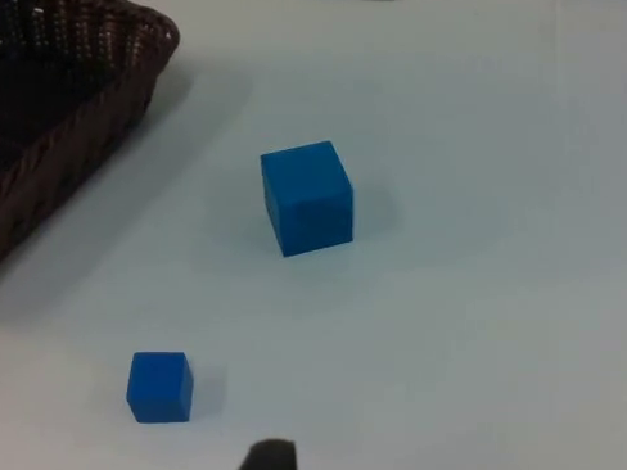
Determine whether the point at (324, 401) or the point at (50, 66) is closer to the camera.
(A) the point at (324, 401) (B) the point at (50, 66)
(A) the point at (324, 401)

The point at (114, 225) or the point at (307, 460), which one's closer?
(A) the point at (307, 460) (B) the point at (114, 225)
(A) the point at (307, 460)

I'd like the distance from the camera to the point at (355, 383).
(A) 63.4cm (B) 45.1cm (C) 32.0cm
(B) 45.1cm

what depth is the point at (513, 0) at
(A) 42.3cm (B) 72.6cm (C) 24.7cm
(B) 72.6cm

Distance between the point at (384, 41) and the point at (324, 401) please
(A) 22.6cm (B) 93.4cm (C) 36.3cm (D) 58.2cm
(C) 36.3cm

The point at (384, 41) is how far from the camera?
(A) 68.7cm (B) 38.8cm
(A) 68.7cm

